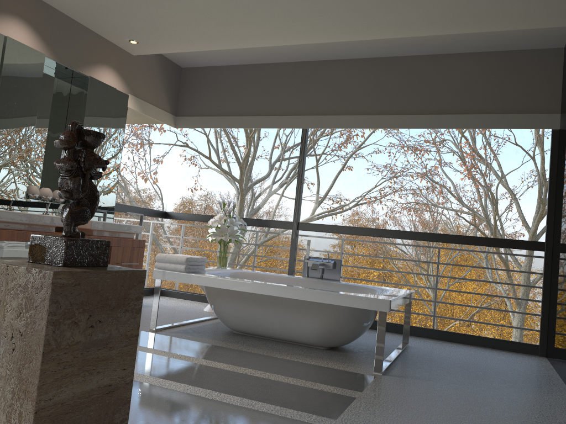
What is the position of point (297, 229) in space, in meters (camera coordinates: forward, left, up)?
(5.65, -0.16, -0.26)

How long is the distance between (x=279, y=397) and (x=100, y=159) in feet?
5.79

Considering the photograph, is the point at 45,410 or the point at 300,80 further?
the point at 300,80

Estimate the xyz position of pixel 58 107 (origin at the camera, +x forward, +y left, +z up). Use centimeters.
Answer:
(493, 225, 100)

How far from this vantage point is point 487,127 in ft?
16.3

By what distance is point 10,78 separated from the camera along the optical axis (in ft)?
13.6

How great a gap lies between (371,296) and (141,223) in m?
3.02

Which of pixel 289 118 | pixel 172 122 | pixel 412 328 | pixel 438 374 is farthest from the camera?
pixel 172 122

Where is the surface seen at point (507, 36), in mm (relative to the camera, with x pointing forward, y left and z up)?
(4699, -2154, 1636)

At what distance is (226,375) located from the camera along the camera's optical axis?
9.58 ft

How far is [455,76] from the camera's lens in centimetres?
516

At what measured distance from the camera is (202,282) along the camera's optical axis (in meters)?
3.87

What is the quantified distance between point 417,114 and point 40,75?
12.2ft

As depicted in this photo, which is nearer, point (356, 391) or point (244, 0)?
point (356, 391)

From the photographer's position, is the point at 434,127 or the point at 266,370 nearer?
the point at 266,370

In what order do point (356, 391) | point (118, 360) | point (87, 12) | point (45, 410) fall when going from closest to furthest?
point (45, 410) → point (118, 360) → point (356, 391) → point (87, 12)

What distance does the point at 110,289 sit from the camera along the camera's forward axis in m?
1.25

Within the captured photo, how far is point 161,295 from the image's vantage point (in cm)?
626

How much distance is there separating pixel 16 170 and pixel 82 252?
139 inches

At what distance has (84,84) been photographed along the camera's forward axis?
4.98 metres

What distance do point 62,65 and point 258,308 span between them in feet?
9.84

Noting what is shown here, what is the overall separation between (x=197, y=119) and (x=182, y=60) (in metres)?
0.76

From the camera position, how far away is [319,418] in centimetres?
234
